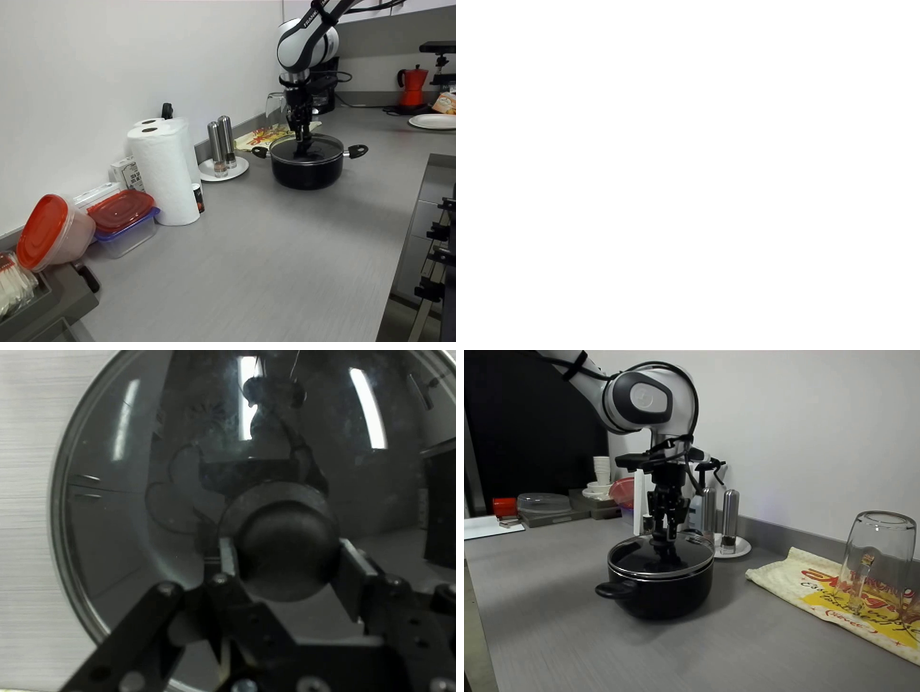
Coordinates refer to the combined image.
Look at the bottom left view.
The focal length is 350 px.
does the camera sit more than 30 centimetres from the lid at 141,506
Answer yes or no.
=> no
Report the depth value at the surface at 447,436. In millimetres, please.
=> 197 millimetres
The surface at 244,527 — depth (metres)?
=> 0.160 metres
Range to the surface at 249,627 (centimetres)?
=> 9.4 centimetres
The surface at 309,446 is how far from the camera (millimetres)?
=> 196 millimetres
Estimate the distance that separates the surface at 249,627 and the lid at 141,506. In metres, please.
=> 0.130 metres
